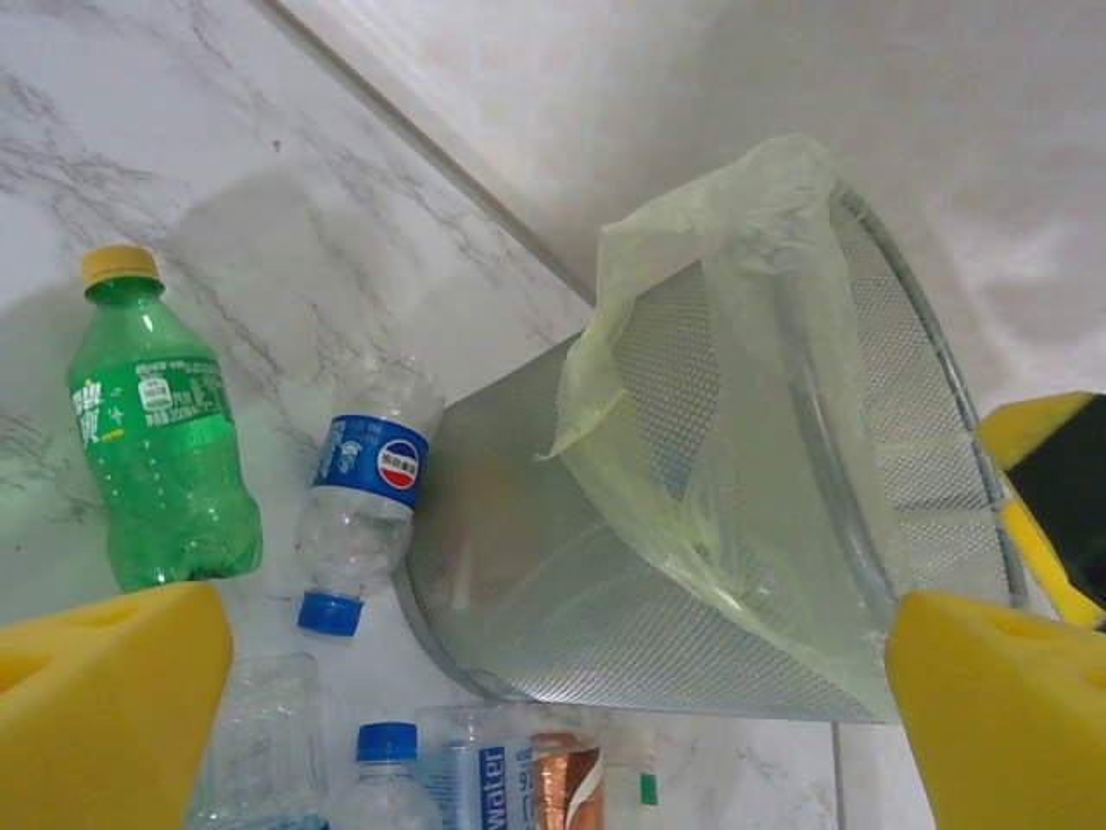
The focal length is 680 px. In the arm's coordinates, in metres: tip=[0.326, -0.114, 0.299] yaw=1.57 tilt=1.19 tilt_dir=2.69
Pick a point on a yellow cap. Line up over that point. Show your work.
Yellow cap: at (116, 260)
Where the gripper would land: (34, 702)
Gap right in the picture ~ -0.035 m (as if seen from straight overhead; perspective puts the point's pixel right of the landing spot)
Gap up in the picture ~ 0.182 m
Picture right, in the arm's axes = (cos(yaw), sin(yaw)) = (cos(1.57), sin(1.57)) = (0.001, 1.000)
Picture up, in the arm's axes = (-sin(yaw), cos(yaw)) = (-1.000, 0.001)
Move = gap right * picture right + gap up * picture up = -0.035 * (0.001, 1.000) + 0.182 * (-1.000, 0.001) = (-0.182, -0.035) m
Target = tip + move = (0.326, -0.114) + (-0.182, -0.035) = (0.144, -0.149) m
Length of the move = sqrt((-0.182)**2 + (-0.035)**2) = 0.185 m
Already lined up (within 0.02 m)? 0.185 >= 0.02, so no
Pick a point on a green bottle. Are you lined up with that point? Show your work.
Green bottle: at (151, 407)
Where the gripper would land: (34, 702)
Gap right in the picture ~ -0.007 m (as if seen from straight overhead; perspective puts the point's pixel right of the landing spot)
Gap up in the picture ~ 0.112 m
Picture right, in the arm's axes = (cos(yaw), sin(yaw)) = (cos(1.57), sin(1.57)) = (0.001, 1.000)
Picture up, in the arm's axes = (-sin(yaw), cos(yaw)) = (-1.000, 0.001)
Move = gap right * picture right + gap up * picture up = -0.007 * (0.001, 1.000) + 0.112 * (-1.000, 0.001) = (-0.112, -0.007) m
Target = tip + move = (0.326, -0.114) + (-0.112, -0.007) = (0.214, -0.121) m
Length of the move = sqrt((-0.112)**2 + (-0.007)**2) = 0.112 m
Lined up (within 0.02 m)? 0.112 >= 0.02, so no
